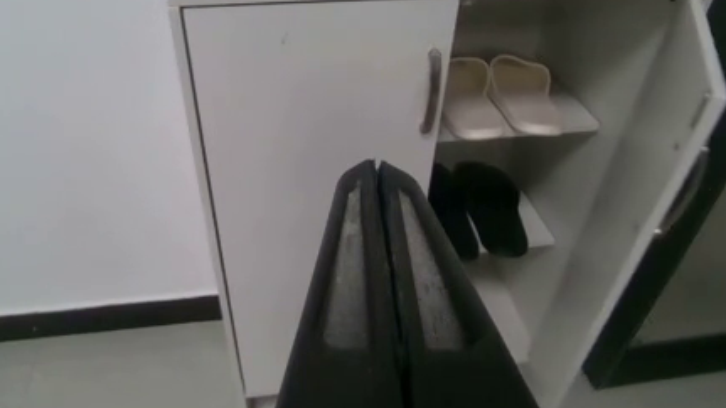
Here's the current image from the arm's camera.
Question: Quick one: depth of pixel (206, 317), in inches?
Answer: 44.6 inches

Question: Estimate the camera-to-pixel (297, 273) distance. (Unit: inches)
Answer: 27.6 inches

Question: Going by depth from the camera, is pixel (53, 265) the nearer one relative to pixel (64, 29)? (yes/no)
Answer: No

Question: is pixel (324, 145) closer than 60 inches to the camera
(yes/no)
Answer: Yes

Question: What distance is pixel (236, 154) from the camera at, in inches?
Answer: 22.1 inches

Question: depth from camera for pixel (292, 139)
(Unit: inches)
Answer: 22.4 inches

